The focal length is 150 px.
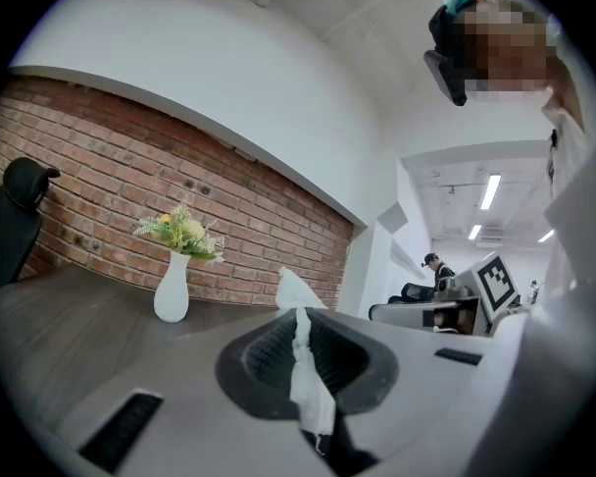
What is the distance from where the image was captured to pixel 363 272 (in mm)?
1054

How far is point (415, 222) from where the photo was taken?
235.6cm

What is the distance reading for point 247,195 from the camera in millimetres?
663

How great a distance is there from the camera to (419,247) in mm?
2592

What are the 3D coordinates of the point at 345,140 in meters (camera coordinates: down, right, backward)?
(-0.690, 0.334, -0.905)

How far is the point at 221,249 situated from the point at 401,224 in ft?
4.830

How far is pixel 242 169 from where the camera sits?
63.8cm

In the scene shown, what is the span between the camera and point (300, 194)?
85.6cm

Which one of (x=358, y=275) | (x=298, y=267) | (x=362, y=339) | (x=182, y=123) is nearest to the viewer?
(x=362, y=339)

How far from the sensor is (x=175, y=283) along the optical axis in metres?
0.339

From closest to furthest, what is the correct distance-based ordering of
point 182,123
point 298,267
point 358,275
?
point 182,123 < point 298,267 < point 358,275

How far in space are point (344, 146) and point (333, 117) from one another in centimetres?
22.0

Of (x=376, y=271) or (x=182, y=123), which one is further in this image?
(x=376, y=271)

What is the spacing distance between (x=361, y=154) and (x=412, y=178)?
7.424ft

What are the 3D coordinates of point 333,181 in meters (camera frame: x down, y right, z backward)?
(-0.342, 0.212, -0.831)

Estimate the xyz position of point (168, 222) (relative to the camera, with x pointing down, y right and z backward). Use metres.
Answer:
(-0.045, -0.359, -0.331)

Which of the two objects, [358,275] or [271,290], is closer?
[271,290]

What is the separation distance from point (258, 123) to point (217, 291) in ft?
2.471

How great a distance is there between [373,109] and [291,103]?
4.673 feet

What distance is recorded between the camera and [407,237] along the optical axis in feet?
6.249

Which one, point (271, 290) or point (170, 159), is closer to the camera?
point (170, 159)

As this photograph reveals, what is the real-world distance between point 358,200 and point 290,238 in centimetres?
58.5

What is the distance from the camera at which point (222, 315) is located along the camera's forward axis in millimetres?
481
